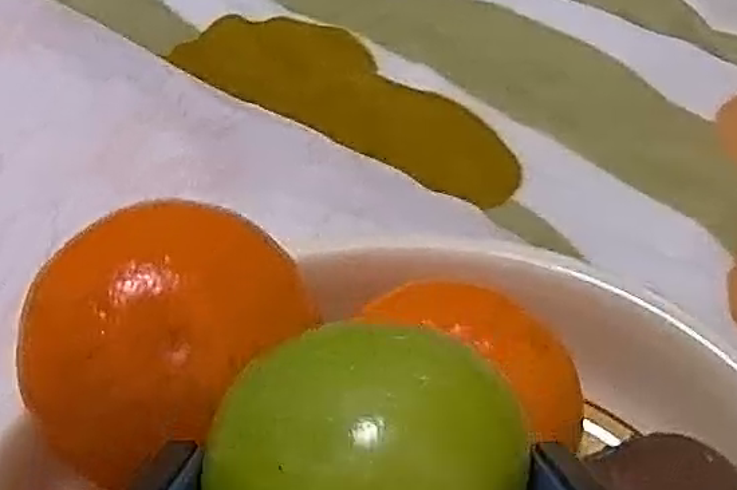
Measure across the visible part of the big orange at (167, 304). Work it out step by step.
Physical span ≈ 6.1 cm
Opposite edges: (41, 441), (247, 220)
Apparent span = sqrt((247 - 41)^2 + (441 - 220)^2) = 302 px
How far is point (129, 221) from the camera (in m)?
0.198
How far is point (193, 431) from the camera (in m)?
0.179
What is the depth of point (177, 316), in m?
0.182
